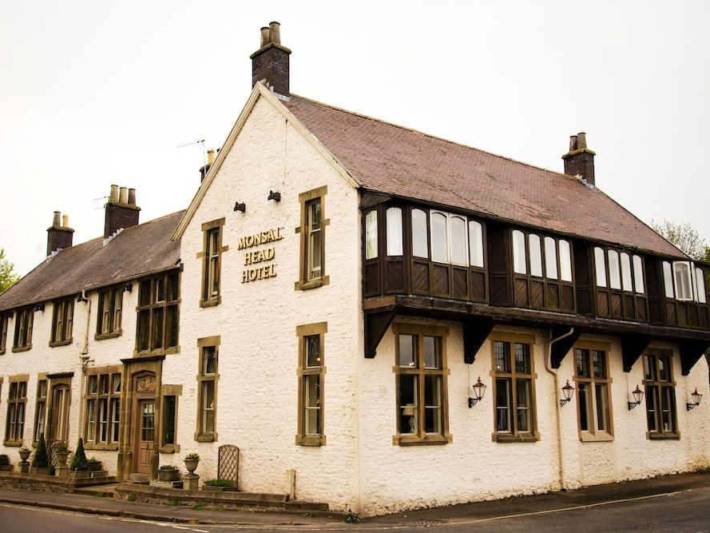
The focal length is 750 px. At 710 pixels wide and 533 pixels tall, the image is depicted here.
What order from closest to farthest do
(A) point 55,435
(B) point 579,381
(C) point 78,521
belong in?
(C) point 78,521 → (B) point 579,381 → (A) point 55,435

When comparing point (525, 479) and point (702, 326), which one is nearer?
point (525, 479)

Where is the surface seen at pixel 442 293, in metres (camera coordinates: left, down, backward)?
(-1.98, 0.61, -17.07)

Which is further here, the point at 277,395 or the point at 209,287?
the point at 209,287

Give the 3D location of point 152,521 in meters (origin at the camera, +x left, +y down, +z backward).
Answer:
(4.37, 5.49, -16.18)

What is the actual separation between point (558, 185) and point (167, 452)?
16119 mm

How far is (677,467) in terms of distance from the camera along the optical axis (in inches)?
927

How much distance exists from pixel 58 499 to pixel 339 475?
9666mm

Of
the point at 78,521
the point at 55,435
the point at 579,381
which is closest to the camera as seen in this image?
the point at 78,521

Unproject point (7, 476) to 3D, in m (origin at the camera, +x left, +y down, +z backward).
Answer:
(12.29, 7.43, -26.47)

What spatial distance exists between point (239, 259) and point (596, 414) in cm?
1112

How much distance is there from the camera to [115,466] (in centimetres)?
2447

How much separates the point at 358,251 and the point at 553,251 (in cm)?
619

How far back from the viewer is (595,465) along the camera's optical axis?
20862mm

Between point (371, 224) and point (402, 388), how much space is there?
3.83 m

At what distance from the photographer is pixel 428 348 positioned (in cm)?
1794

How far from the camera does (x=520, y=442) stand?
1906 cm

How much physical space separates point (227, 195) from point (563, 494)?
39.8 ft

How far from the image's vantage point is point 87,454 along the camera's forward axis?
2584 cm

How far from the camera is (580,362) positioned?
21734 millimetres

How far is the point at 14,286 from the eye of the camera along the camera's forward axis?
35.9 meters

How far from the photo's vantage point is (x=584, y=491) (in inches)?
780

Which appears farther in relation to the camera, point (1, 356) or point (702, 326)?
point (1, 356)
